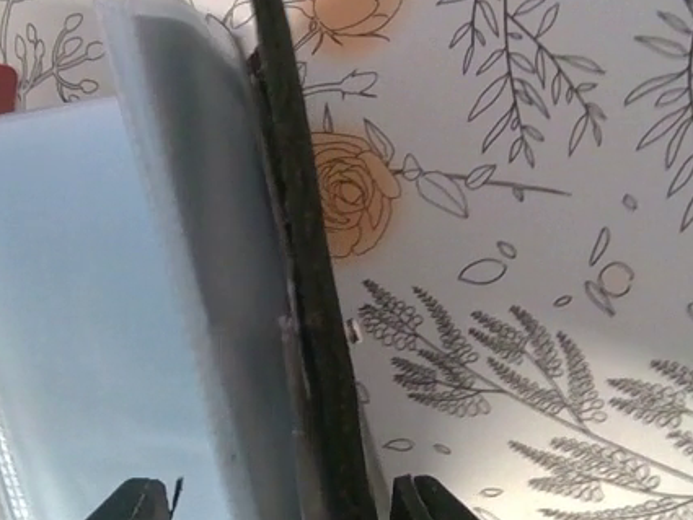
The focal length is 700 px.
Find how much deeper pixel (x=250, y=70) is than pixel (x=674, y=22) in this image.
0.02 m
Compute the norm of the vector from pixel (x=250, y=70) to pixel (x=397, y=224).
0.04 m
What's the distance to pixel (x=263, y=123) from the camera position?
0.14 m
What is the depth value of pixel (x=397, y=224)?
0.14 m
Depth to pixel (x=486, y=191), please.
0.14 m
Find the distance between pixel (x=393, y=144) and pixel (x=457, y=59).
0.02 m
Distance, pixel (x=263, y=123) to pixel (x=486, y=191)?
0.05 m
